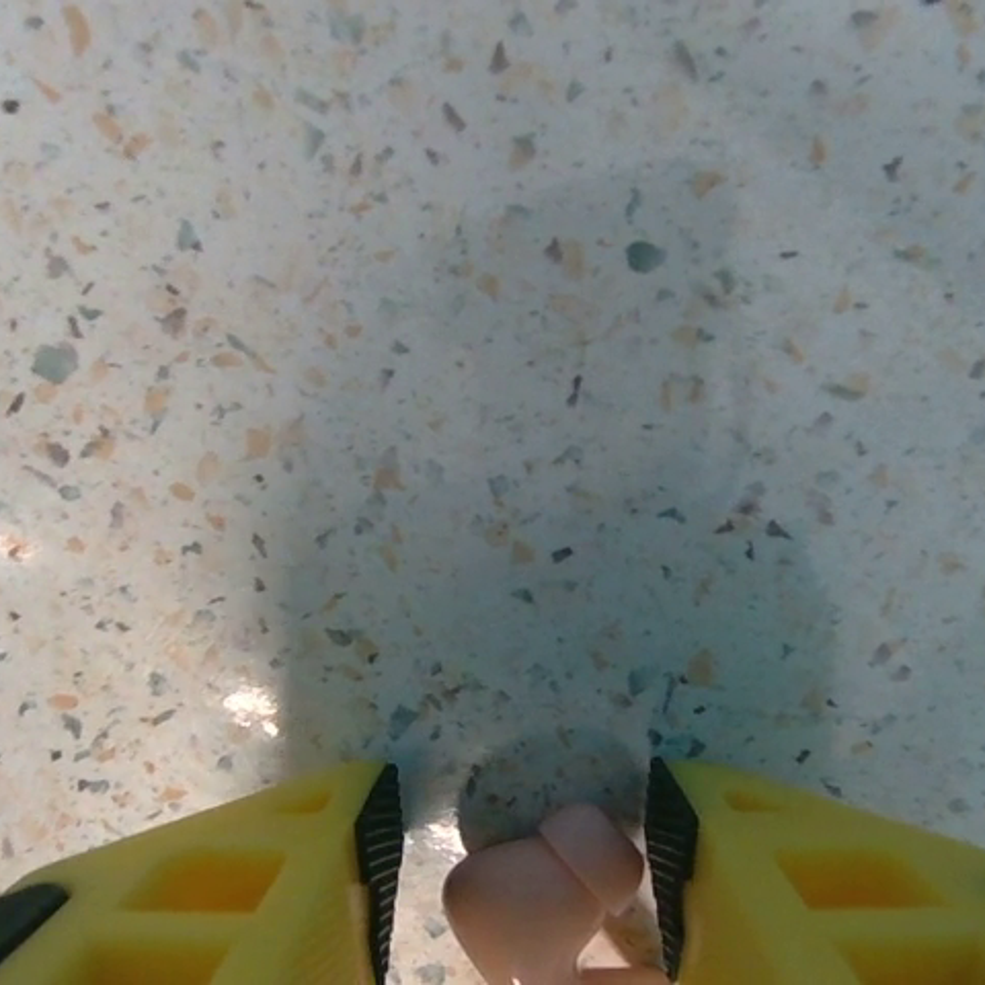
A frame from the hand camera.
The photo places the salmon earbud at a depth of 0.08m.
